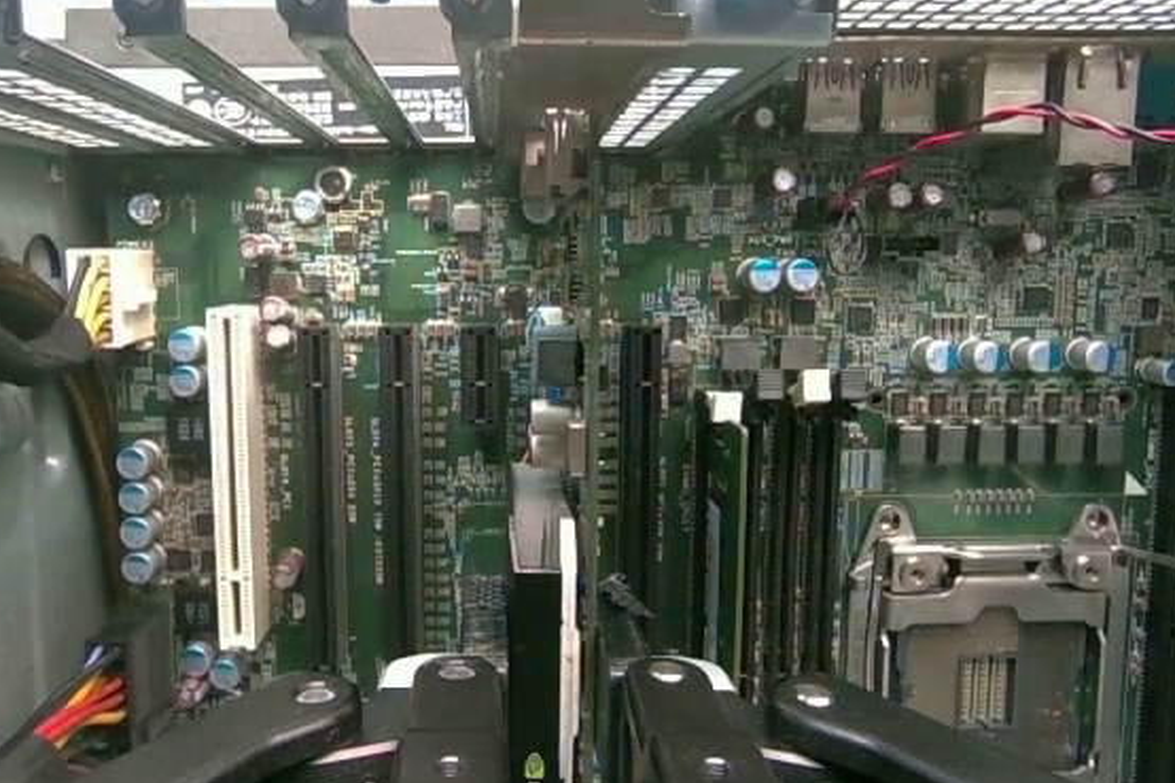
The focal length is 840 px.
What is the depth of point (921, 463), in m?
0.217
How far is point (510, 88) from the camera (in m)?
0.133
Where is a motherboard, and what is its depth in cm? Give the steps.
Pixel: (851, 442)
Endpoints: (121, 361), (1155, 459)
Span in the image = √((1155 - 121)² + (459 - 361)²) = 1039 px
Physical span ≈ 27.3 cm
Depth = focal length × physical span / span in the image = 840 × 27.3 / 1039 = 22.1 cm
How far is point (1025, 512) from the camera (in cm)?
22.0
